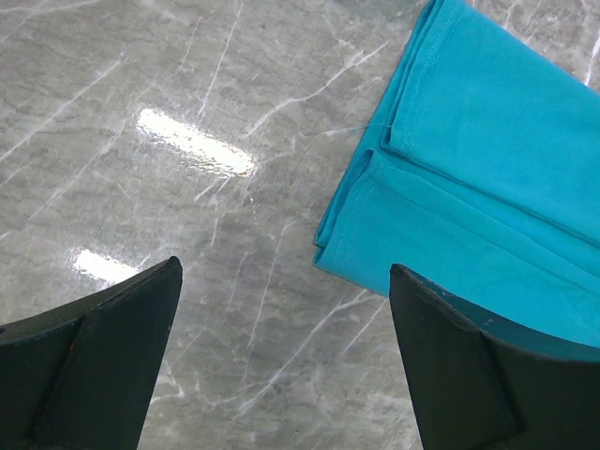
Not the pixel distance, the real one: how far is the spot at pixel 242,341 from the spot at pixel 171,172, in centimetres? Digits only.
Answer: 13.2
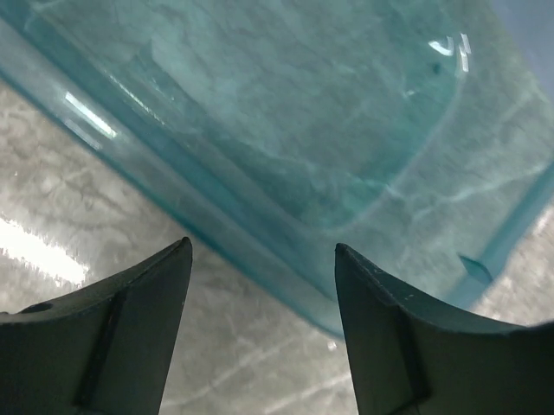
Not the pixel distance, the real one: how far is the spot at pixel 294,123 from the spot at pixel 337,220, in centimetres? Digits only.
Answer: 7.2
